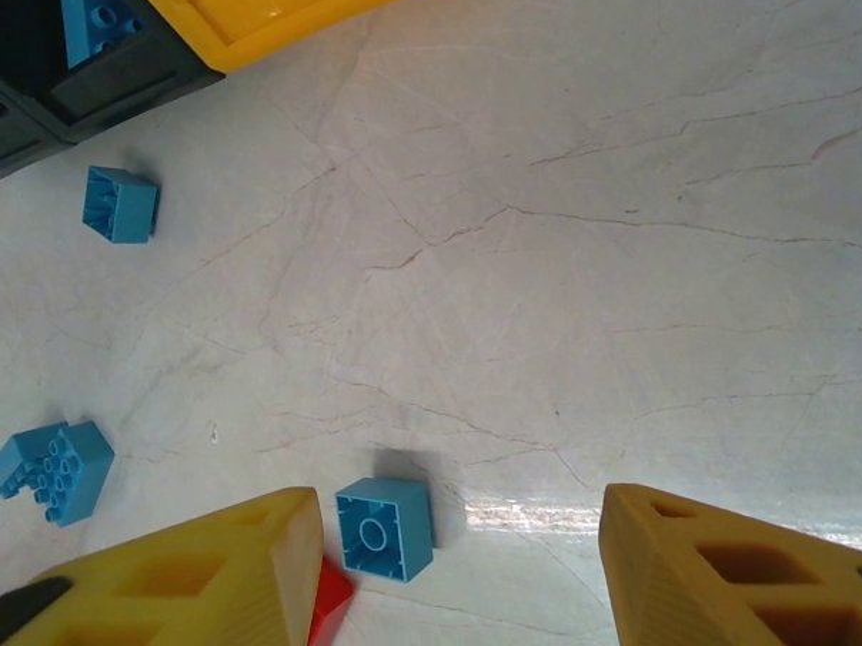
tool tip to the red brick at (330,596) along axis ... 93 millimeters.
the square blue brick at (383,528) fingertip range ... 133 millimeters.
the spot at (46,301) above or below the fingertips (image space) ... Above.
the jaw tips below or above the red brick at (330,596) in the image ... Above.
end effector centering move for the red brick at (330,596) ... Left 54 millimeters and down 148 millimeters.
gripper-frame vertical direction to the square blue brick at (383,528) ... Down.
